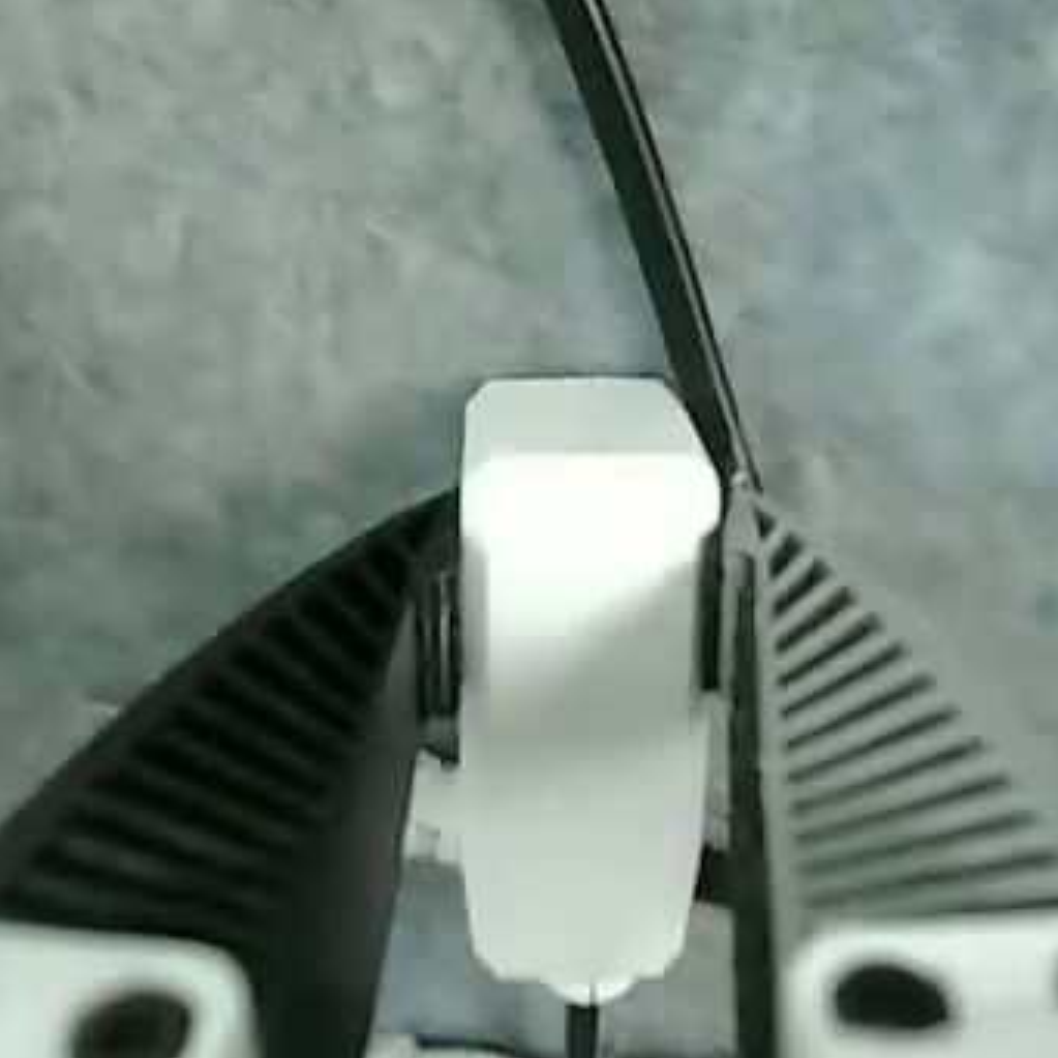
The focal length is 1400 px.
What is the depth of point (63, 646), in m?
0.144
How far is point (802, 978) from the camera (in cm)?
7.5
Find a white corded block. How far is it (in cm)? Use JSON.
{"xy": [587, 479], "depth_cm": 11.3}
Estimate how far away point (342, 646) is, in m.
0.108
